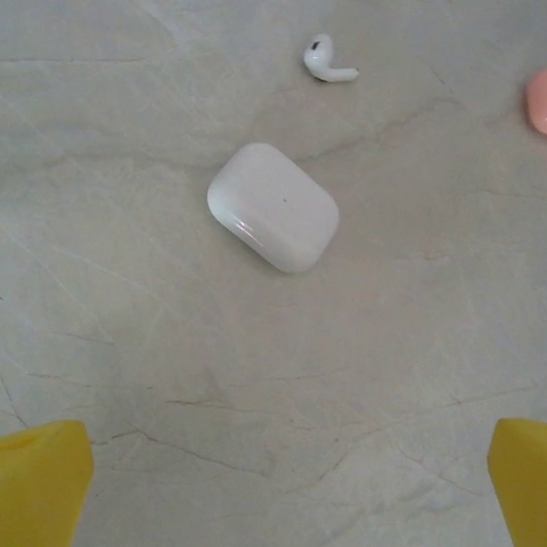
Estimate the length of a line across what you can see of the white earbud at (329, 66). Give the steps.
True size ≈ 2.5 cm
Edges: (311, 44), (341, 81)
Size in pixels = √((341 − 311)² + (81 − 44)²) = 48 px
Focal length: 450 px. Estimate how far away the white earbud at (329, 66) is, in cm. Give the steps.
Distance = focal length × true size / size in pixels = 450 × 2.5 / 48 = 23.4 cm
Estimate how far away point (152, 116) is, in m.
0.20
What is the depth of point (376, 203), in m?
0.24
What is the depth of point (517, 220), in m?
0.28
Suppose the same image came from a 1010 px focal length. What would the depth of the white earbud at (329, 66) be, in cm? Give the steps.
Distance = focal length × true size / size in pixels = 1010 × 2.5 / 48 = 52.6 cm
